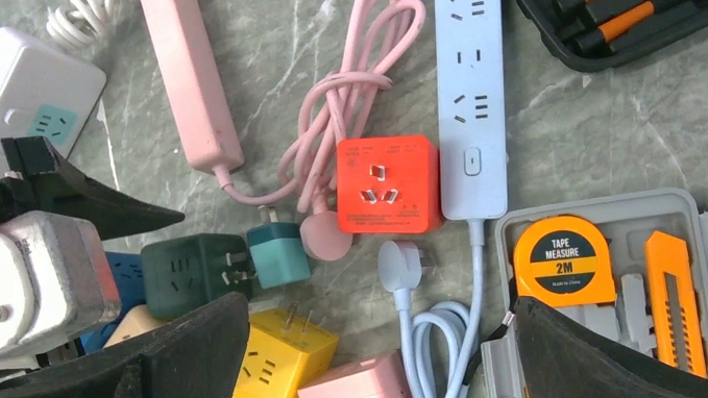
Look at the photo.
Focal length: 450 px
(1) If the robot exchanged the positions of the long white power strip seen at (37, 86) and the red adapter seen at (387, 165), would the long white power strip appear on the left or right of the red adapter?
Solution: right
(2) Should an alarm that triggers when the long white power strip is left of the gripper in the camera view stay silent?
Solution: no
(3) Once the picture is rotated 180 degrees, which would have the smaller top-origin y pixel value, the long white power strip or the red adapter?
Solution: the red adapter
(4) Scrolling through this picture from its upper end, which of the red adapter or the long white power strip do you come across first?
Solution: the long white power strip
